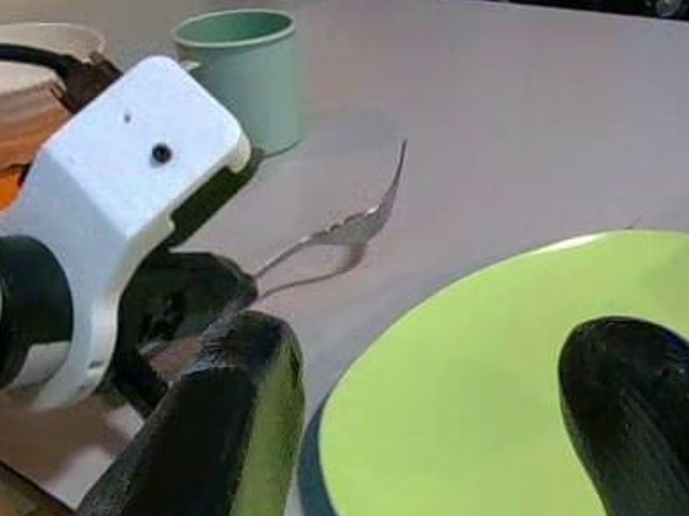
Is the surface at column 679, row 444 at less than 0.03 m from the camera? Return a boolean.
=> False
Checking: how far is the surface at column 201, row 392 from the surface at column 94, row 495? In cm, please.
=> 1.4 cm.
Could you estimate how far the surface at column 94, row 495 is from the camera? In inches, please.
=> 2.6 in.
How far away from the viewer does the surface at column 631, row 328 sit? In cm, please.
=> 8.7 cm.
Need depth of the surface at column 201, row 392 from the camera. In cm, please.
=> 7.5 cm.
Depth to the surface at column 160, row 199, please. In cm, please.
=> 19.8 cm.
